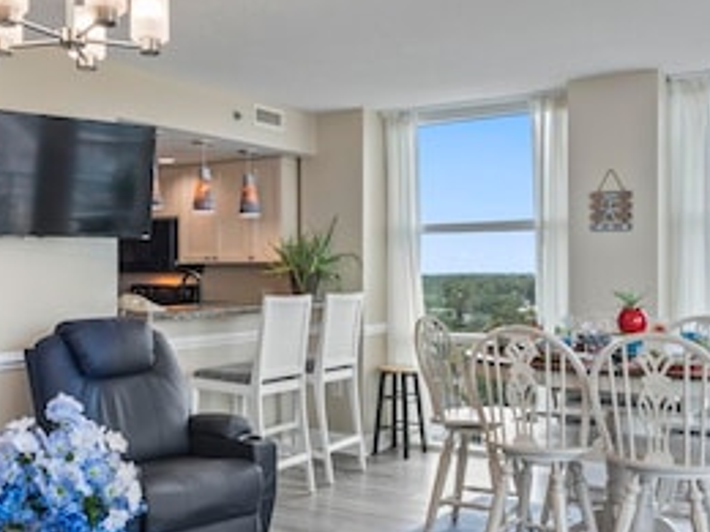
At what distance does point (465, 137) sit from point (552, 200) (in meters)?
0.88

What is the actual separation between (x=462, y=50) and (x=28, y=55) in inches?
88.6

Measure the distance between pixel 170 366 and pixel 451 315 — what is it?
2.84 metres

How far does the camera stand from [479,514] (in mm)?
4668

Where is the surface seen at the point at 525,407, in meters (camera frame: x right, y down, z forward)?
(0.70, 0.60, 3.72)

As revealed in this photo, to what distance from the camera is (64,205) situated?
14.5 feet

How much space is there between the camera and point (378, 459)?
6.17 meters

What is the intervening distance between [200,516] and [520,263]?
3457 mm

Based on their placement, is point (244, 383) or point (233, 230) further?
point (233, 230)

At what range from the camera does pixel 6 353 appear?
4.24 m

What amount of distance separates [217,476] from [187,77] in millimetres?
2699

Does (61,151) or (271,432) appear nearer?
(61,151)

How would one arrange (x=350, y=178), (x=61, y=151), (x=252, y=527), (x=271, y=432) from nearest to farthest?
1. (x=252, y=527)
2. (x=61, y=151)
3. (x=271, y=432)
4. (x=350, y=178)

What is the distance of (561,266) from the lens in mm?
6050

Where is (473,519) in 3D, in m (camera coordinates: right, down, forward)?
(0.61, 1.32, 4.57)

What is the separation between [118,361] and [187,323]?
1.37 meters

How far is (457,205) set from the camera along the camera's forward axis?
6.59m

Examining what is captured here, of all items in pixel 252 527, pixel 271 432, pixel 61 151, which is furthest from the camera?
pixel 271 432

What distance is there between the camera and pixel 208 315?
5510mm

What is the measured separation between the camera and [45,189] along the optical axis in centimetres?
434

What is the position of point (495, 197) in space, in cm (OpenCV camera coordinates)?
(98, -47, 642)

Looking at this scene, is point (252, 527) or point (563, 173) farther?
point (563, 173)

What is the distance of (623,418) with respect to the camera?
3.52 meters
